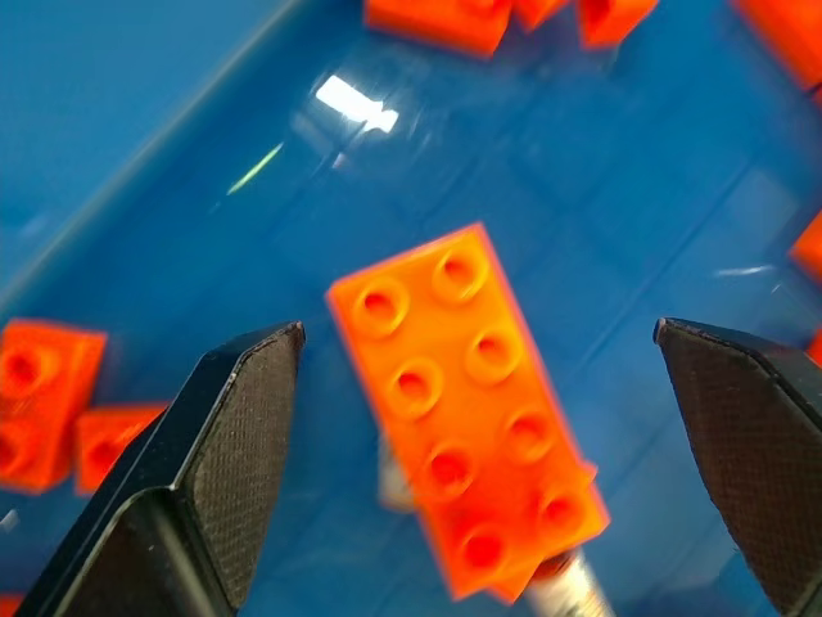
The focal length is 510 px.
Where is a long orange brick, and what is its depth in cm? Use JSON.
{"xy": [468, 426], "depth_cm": 8.7}
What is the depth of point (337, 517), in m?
0.10
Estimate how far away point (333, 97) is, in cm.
11.2
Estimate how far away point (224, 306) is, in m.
0.10
